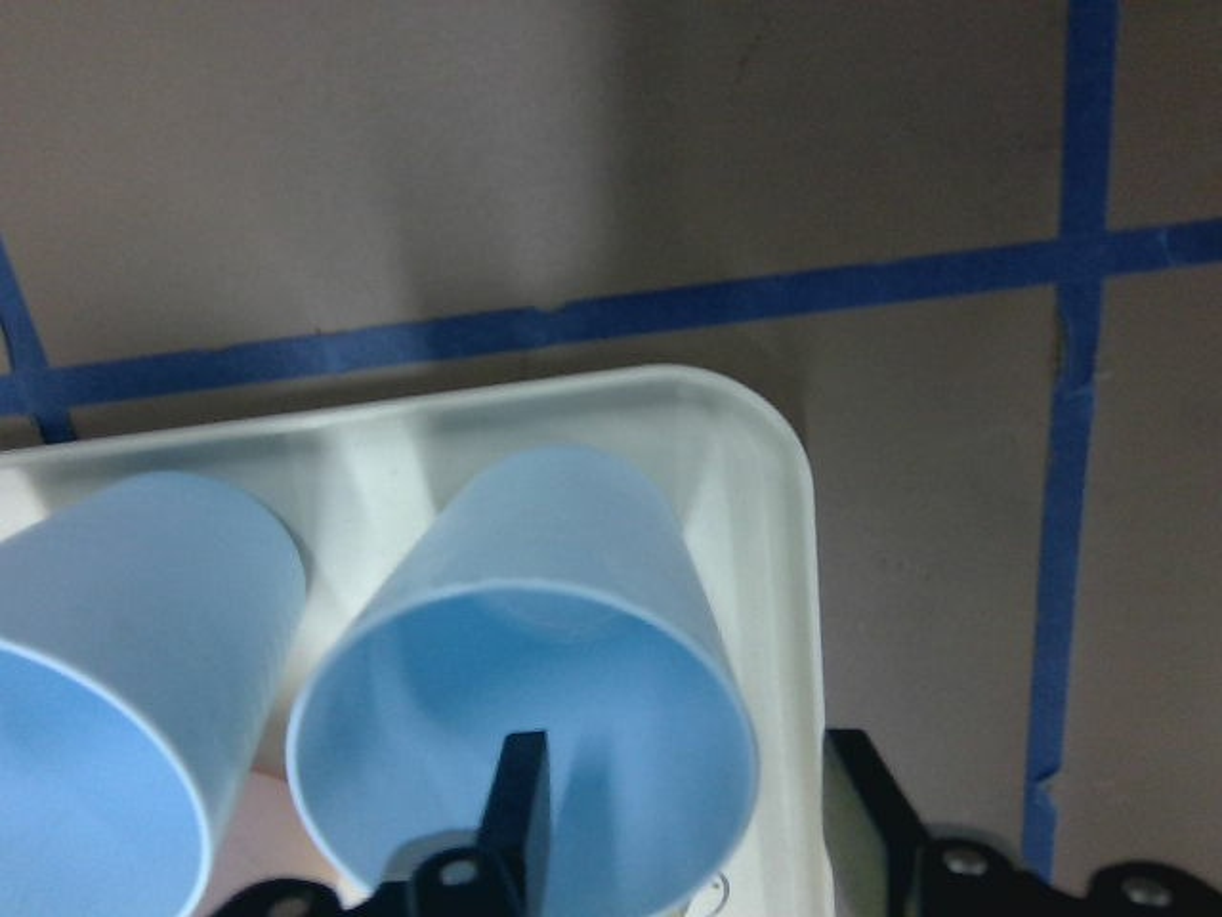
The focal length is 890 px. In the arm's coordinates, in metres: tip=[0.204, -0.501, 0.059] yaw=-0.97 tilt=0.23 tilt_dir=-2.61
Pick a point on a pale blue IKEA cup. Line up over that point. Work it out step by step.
Pale blue IKEA cup: pixel (533, 633)
Where the gripper would land: (685, 779)
Gap right in the image ≈ -0.034 m
Gap up in the image ≈ -0.007 m (measured parallel to the ground, though from here the point appears above the landing spot)
Image right, in the arm's axes = (cos(yaw), sin(yaw)) = (cos(-0.97), sin(-0.97)) = (0.565, -0.825)
Image up, in the arm's axes = (-sin(yaw), cos(yaw)) = (0.825, 0.565)
Move = gap right * image right + gap up * image up = -0.034 * (0.565, -0.825) + (-0.007) * (0.825, 0.565) = (-0.025, 0.024) m
Goal = tip + move = (0.204, -0.501) + (-0.025, 0.024) = (0.179, -0.477) m
Length of the move = sqrt((-0.025)^2 + 0.024^2) = 0.035 m
Lined up before moving (within 0.02 m)? 0.035 >= 0.02, so no
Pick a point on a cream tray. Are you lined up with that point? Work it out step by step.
Cream tray: pixel (776, 459)
Where the gripper would land: (685, 779)
Gap right in the image ≈ 0.025 m
Gap up in the image ≈ 0.039 m
Image right, in the arm's axes = (cos(yaw), sin(yaw)) = (cos(-0.97), sin(-0.97)) = (0.565, -0.825)
Image up, in the arm's axes = (-sin(yaw), cos(yaw)) = (0.825, 0.565)
Move = gap right * image right + gap up * image up = 0.025 * (0.565, -0.825) + 0.039 * (0.825, 0.565) = (0.046, 0.001) m
Goal = tip + move = (0.204, -0.501) + (0.046, 0.001) = (0.250, -0.500) m
Length of the move = sqrt(0.046^2 + 0.001^2) = 0.046 m
Lined up (within 0.02 m)? 0.046 >= 0.02, so no
